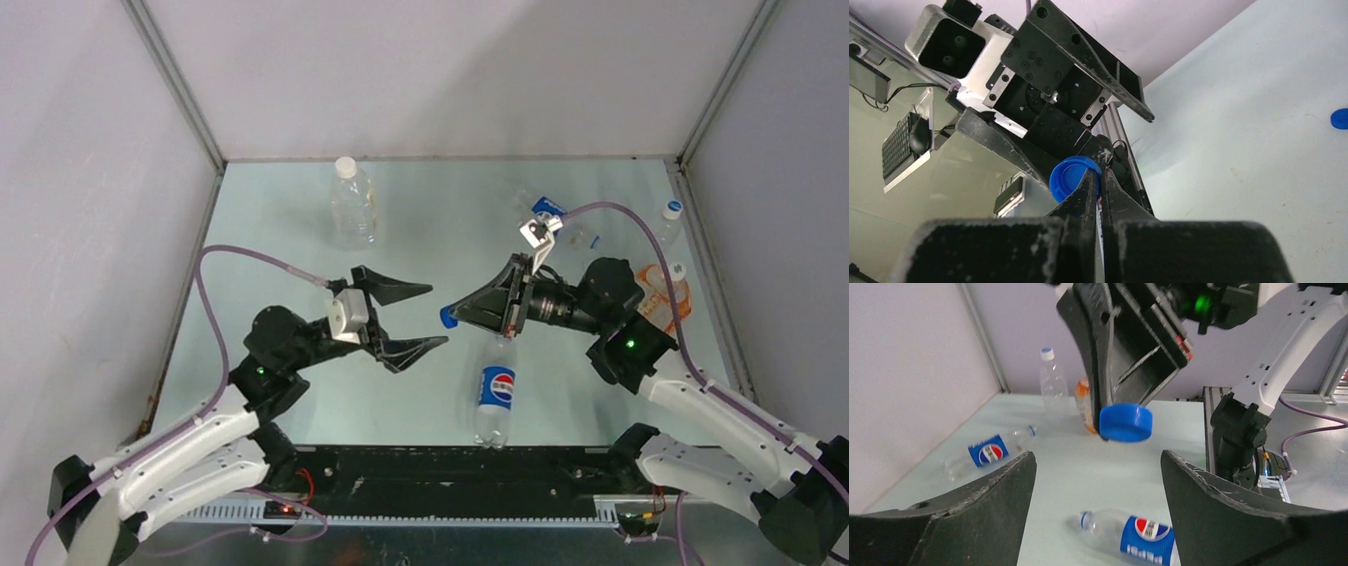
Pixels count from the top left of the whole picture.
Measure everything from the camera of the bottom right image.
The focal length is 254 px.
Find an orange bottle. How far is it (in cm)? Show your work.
Location: (1083, 403)
Edge pixels: (1080, 380), (1088, 431)
Span in pixels = √((1088 − 1080)² + (431 − 380)²) = 52 px
True span ≈ 13.1 cm
Distance from the camera = focal length × true span / span in pixels = 254 × 13.1 / 52 = 64.0 cm
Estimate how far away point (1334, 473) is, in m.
0.476
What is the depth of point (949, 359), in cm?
75.7
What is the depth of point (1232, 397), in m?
0.446
